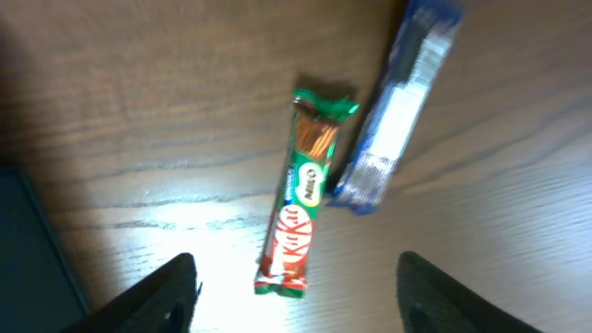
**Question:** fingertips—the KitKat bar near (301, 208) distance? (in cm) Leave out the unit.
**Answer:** 9.5

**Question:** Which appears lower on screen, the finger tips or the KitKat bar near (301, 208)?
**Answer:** the finger tips

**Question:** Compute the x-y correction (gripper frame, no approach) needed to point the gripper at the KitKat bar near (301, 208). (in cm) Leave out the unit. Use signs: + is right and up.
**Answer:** 0.4, -3.2

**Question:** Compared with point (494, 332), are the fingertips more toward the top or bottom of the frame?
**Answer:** top

